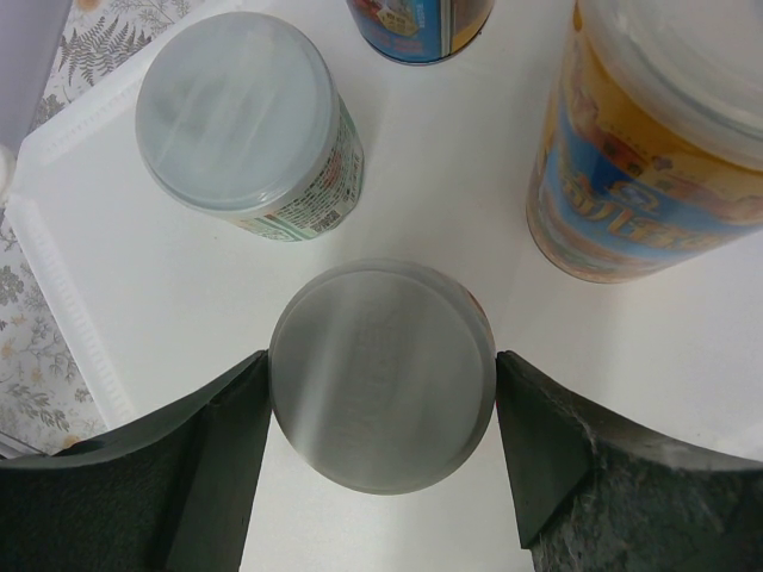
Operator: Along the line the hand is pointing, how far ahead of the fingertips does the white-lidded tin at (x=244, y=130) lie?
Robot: Approximately 2.0 in.
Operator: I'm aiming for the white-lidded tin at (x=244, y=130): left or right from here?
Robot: Going by the photo, left.
